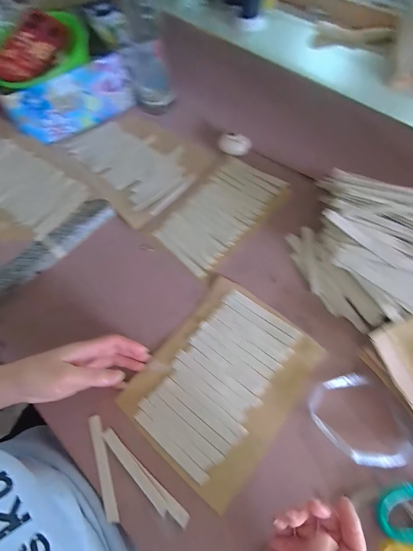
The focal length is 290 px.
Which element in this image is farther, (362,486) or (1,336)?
(1,336)

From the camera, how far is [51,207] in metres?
0.497

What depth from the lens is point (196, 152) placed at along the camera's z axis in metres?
0.571

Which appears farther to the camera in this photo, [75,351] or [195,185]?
[195,185]

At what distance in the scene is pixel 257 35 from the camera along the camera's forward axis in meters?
0.626

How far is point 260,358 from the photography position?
38.0 centimetres

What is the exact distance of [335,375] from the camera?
355 millimetres

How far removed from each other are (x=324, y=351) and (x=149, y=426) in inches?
9.71

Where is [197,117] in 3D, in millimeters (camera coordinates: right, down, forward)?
(-18, -329, 646)

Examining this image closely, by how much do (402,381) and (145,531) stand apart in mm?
339

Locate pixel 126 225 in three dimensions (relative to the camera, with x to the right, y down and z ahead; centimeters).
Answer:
(-13.6, -8.2, 50.5)

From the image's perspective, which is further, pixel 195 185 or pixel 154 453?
pixel 195 185

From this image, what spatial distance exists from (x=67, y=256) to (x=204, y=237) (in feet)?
0.737

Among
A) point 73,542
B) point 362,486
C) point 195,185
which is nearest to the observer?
point 73,542

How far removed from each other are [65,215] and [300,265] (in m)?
0.391

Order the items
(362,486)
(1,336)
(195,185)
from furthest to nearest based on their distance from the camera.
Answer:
1. (195,185)
2. (1,336)
3. (362,486)

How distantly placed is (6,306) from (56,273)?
0.279 ft

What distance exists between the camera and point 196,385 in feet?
1.201

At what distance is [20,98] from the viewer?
0.553 metres

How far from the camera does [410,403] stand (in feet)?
1.045

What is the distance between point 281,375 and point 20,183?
53.6 centimetres

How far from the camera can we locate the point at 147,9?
528mm

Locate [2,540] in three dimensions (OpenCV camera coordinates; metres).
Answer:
(-0.152, 0.199, 0.198)
